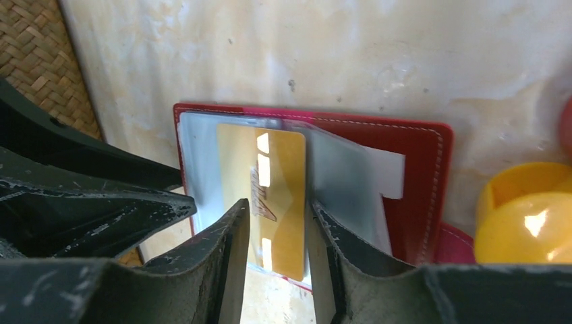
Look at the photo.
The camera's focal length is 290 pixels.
if the hand moves 12 mm straight ahead, does it still fall short of the gold credit card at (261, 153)
Answer:
Yep
Could you tell me how far to the left or right the gold credit card is from the fingers?
Answer:
9 mm to the left
